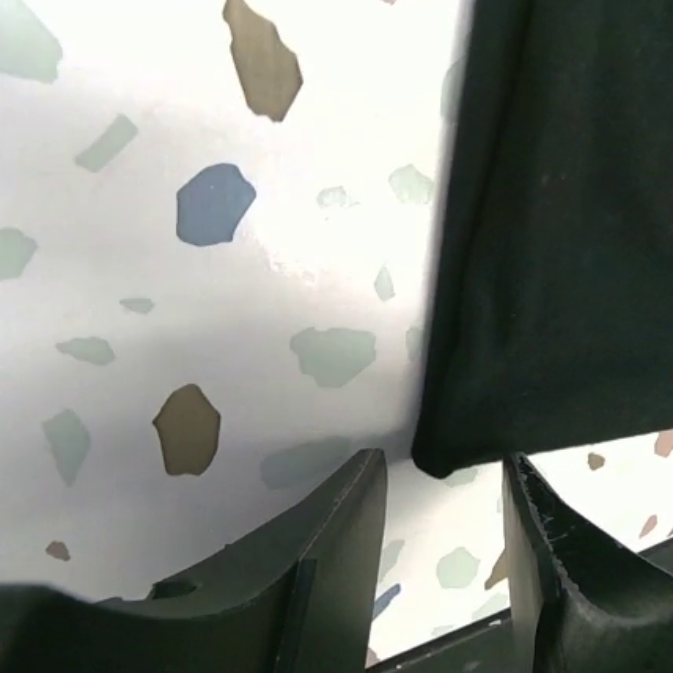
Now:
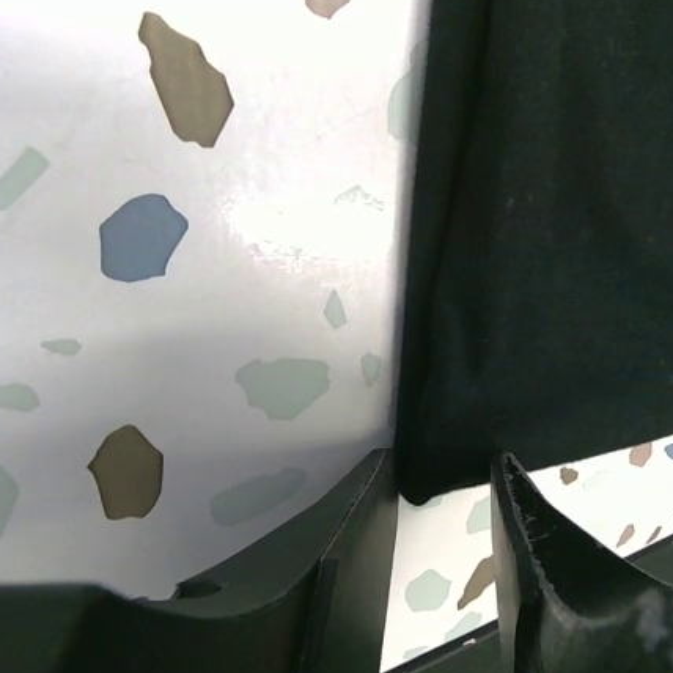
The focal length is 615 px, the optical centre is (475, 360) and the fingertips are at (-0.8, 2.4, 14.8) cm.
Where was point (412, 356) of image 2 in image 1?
[443, 329]
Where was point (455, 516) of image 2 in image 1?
[485, 492]
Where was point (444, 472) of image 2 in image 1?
[468, 446]
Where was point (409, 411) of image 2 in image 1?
[435, 385]
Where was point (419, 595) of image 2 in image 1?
[448, 572]
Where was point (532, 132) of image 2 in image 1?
[568, 112]
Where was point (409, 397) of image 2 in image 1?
[436, 371]
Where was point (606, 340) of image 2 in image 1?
[629, 324]
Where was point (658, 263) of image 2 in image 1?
out of view
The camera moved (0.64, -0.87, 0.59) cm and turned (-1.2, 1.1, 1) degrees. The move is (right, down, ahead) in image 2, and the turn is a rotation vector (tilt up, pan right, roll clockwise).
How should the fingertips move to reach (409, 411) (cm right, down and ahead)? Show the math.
In image 1: (435, 385)
Lens distortion: small
Corrected for the turn = (435, 385) rotated by (1.2, -1.1, -1) degrees = (423, 373)
Parallax in y = 373 − 411 = -38 px
Pixels from centre = 373 − 360 = 13 px
Depth = (focal length × move down − pixels from centre × move ahead) / parallax = (615 × (-0.87) − 13 × 0.59) / (-38) = (-535.05 − 7.67) / (-38) = -542.72 / (-38) = 14.3 cm
Right of the camera = (x − centre x) × depth / focal length = (409 − 475) × 14.3 / 615 = -1.5 cm
Down from the camera = (y − centre y) × depth / focal length = (411 − 360) × 14.3 / 615 = 1.2 cm
From the fingertips = (right, down, depth) − fingertips = (-1.5, 1.2, 14.3) − (-0.8, 2.4, 14.8) = (-0.7, -1.2, -0.5) cm
Would the fingertips close on that exact spot? maybe
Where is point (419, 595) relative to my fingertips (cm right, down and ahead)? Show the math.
In image 1: (448, 572)
Lens distortion: small
Corrected for the turn = (448, 572) rotated by (1.2, -1.1, -1) degrees = (440, 558)
Parallax in y = 558 − 595 = -37 px
Pixels from centre = 558 − 360 = 198 px
Depth = (focal length × move down − pixels from centre × move ahead) / parallax = (615 × (-0.87) − 198 × 0.59) / (-37) = (-535.05 − 116.82) / (-37) = -651.87 / (-37) = 17.6 cm
Right of the camera = (x − centre x) × depth / focal length = (419 − 475) × 17.6 / 615 = -1.6 cm
Down from the camera = (y − centre y) × depth / focal length = (595 − 360) × 17.6 / 615 = 6.7 cm
From the fingertips = (right, down, depth) − fingertips = (-1.6, 6.7, 17.6) − (-0.8, 2.4, 14.8) = (-0.8, 4.3, 2.8) cm
Would the fingertips close on that exact spot? no
